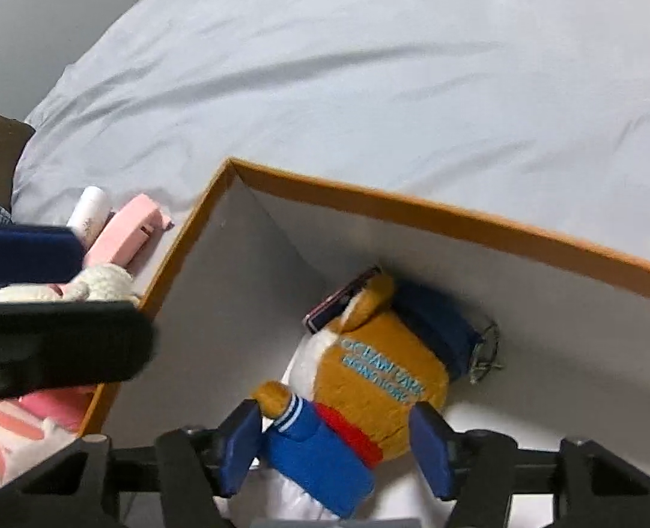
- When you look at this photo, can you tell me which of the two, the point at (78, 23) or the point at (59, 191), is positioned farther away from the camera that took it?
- The point at (78, 23).
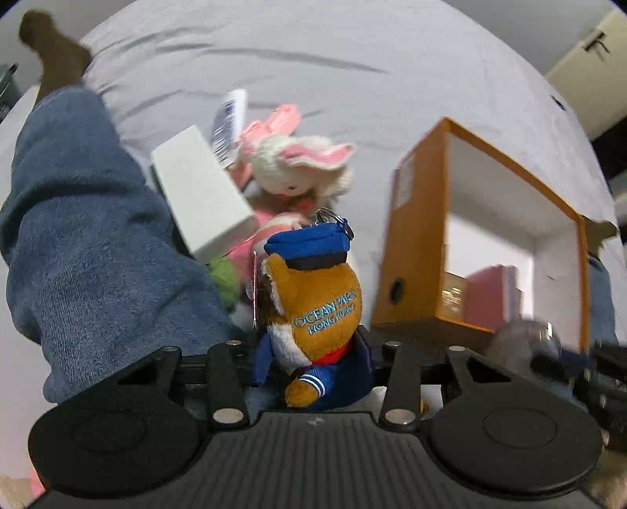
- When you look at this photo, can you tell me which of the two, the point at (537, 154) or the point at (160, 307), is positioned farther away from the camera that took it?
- The point at (537, 154).
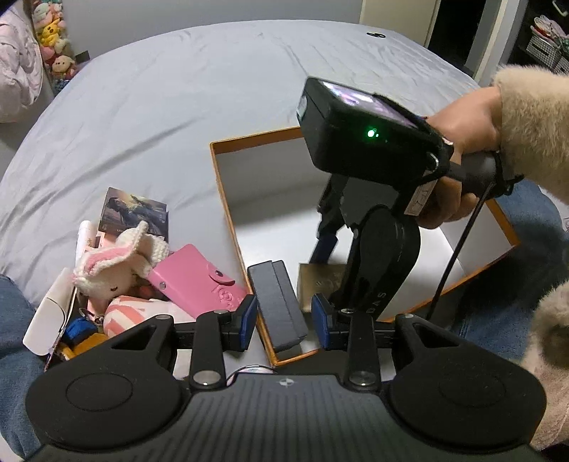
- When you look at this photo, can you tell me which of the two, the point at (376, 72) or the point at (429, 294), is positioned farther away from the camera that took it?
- The point at (376, 72).
